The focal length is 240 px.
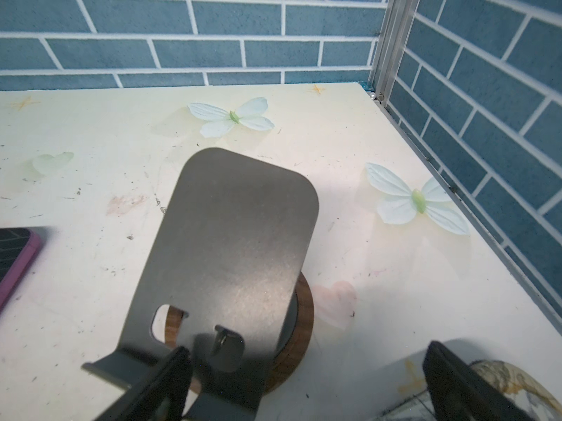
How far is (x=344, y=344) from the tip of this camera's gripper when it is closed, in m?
0.07

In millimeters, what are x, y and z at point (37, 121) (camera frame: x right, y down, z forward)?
(-276, -94, 303)

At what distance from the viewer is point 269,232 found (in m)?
0.11

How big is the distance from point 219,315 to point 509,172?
312 millimetres

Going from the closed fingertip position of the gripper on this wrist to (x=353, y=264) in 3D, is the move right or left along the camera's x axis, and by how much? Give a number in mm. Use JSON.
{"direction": "right", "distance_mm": 51}

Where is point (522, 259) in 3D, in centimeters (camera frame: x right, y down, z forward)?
(26.0, 4.8, 22.9)

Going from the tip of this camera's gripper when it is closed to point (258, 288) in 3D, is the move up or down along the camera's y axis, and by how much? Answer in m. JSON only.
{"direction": "up", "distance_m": 0.022}

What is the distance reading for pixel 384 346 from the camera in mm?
146

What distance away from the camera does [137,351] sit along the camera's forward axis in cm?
10.8

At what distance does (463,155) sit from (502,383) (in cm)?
26.8

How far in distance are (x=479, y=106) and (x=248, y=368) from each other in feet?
1.12

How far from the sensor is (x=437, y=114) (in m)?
0.33

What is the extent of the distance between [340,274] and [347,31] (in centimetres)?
37.9

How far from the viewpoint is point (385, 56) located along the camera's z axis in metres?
0.40

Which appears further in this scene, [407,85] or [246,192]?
[407,85]

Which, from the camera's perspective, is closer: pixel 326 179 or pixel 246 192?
pixel 246 192

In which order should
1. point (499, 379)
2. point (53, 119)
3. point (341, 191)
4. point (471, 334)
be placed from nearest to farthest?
point (499, 379) → point (471, 334) → point (341, 191) → point (53, 119)

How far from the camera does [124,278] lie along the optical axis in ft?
0.59

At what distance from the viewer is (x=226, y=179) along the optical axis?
0.11 meters

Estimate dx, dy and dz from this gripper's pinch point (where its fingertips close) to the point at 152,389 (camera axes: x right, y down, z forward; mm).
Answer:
(-47, -3, -18)

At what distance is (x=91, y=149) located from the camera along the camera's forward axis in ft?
0.89

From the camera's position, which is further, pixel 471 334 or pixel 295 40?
pixel 295 40

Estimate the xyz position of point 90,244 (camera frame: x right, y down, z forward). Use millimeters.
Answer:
(-146, 25, 197)

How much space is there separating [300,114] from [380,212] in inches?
7.14

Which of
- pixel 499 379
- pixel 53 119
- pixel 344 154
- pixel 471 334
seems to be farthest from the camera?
pixel 53 119

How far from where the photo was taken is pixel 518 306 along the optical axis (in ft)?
0.53
